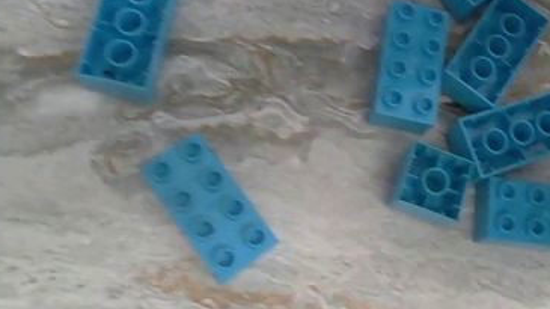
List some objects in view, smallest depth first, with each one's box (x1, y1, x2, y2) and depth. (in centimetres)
- blue toy brick: [142, 134, 277, 283]; 26.3 cm
- blue toy brick: [390, 142, 473, 226]; 29.0 cm
- blue toy brick: [368, 0, 451, 134]; 30.3 cm

